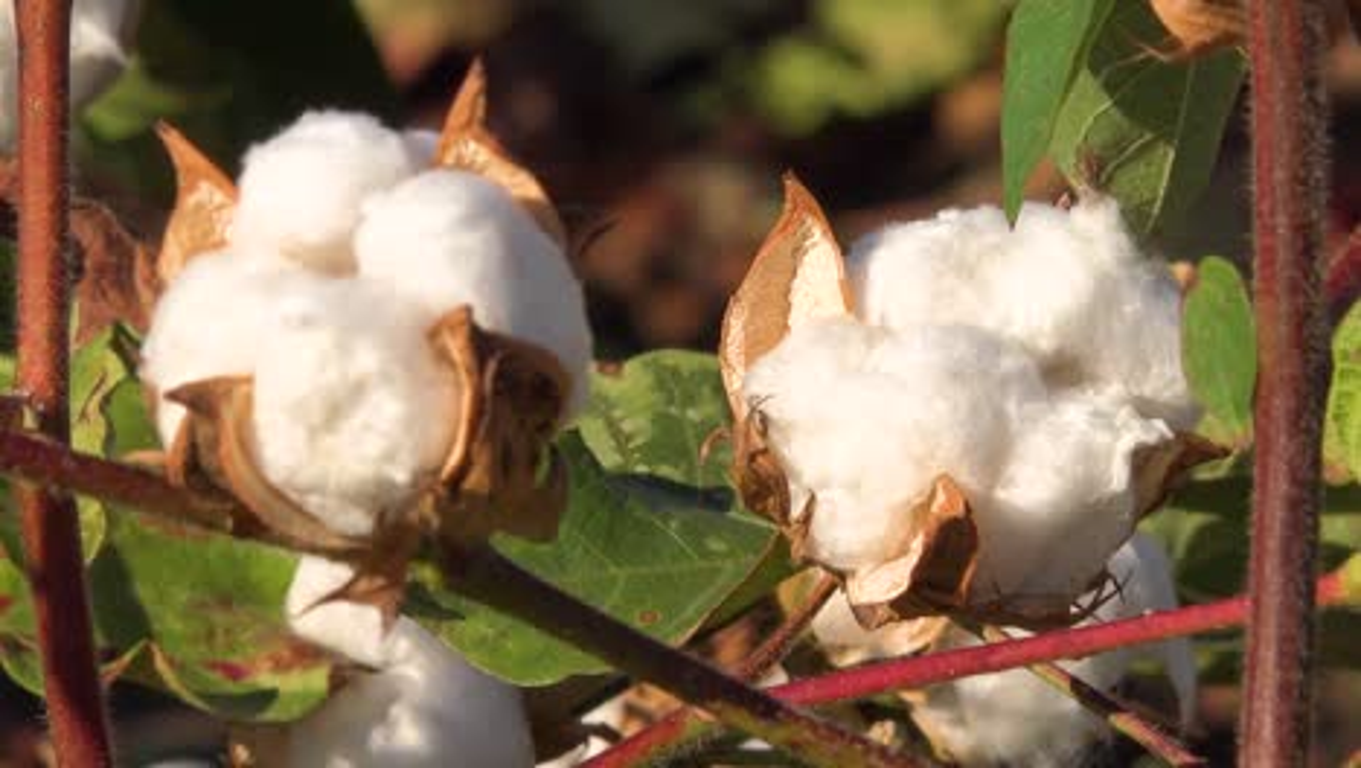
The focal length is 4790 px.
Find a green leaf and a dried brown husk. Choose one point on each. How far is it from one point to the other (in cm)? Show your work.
Green leaf: at (606, 568), depth ≈ 72.7 cm
Dried brown husk: at (783, 289), depth ≈ 67.2 cm
Offset across the image ≈ 4.9 cm
Depth offset = 72.7 - 67.2 = 5.5 cm
Distance = √(offset across the image² + depth offset²) = √(4.9² + 5.5²) = 7.4 cm
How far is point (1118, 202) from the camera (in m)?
0.697
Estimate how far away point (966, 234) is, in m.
0.681
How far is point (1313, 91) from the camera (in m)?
0.609
